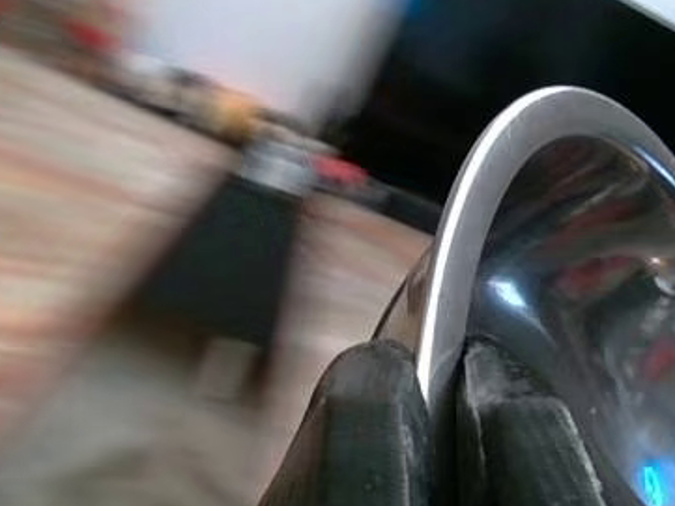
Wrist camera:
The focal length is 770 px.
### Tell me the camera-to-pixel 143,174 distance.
0.844 m

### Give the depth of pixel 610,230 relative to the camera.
0.184 m

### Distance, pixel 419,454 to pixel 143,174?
0.812 m

